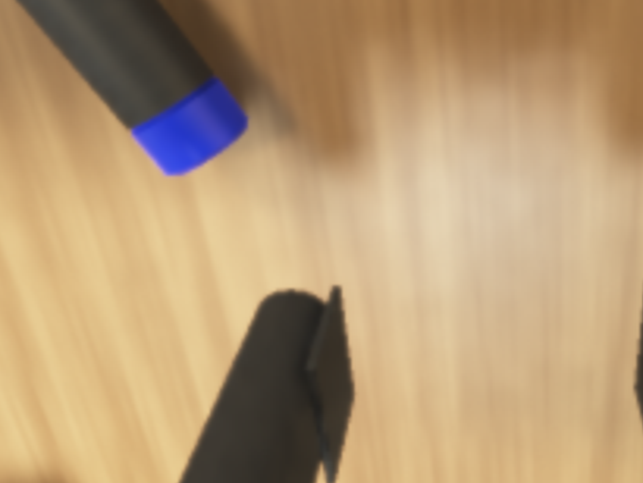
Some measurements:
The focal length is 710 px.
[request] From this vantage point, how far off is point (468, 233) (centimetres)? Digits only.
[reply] 13
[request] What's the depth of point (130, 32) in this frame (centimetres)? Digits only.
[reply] 11
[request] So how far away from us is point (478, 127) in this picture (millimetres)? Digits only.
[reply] 121
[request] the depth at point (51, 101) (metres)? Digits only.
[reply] 0.13
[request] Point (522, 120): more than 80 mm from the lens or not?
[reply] yes
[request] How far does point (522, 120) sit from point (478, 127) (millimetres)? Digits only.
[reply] 8
